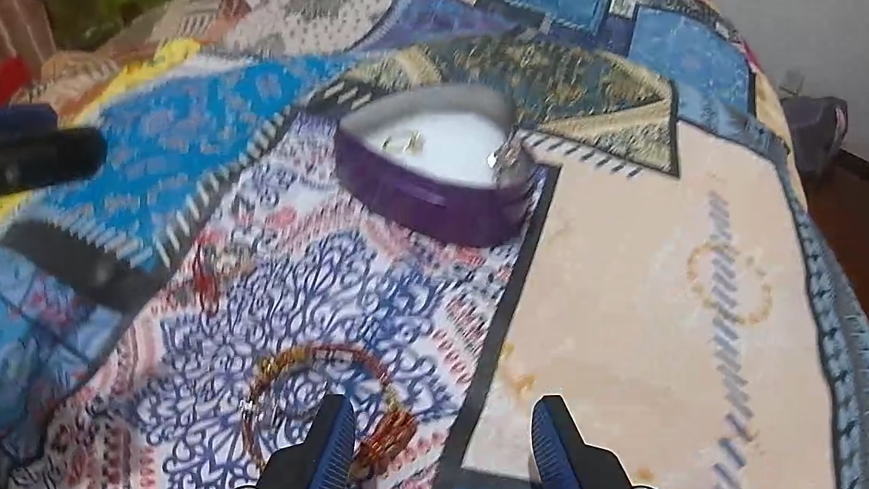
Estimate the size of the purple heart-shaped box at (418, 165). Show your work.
True size ≈ 9.9 cm
Opposite edges: (335, 165), (536, 165)
Size in pixels = 536 − 335 = 201 px
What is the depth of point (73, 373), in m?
0.173
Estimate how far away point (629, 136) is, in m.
0.287
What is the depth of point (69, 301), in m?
0.200
